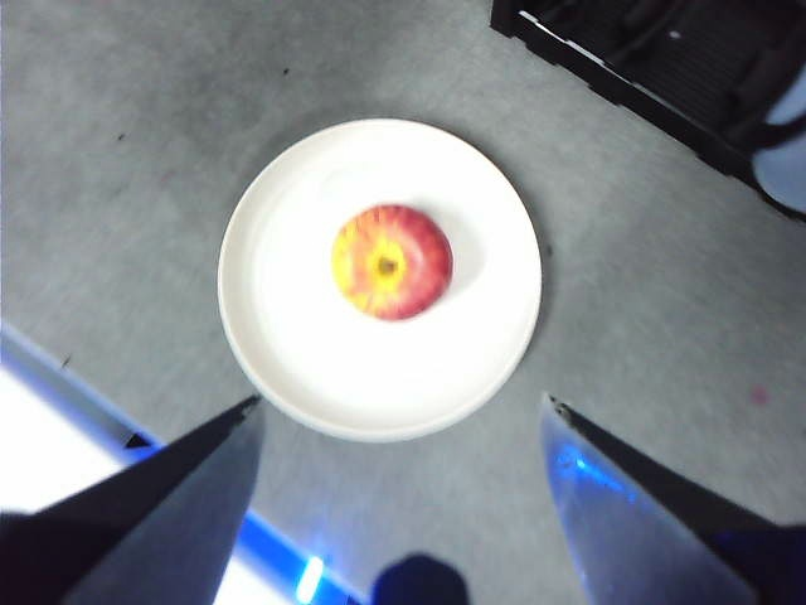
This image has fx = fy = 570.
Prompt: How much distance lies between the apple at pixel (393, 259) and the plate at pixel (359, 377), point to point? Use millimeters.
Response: 89 millimeters

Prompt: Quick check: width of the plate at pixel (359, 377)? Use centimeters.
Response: 20.1 centimeters

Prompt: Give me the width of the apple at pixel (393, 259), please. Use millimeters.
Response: 66 millimeters

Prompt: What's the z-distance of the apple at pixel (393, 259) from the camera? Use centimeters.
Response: 31.6 centimeters

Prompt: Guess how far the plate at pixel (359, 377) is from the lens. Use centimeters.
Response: 36.3 centimeters

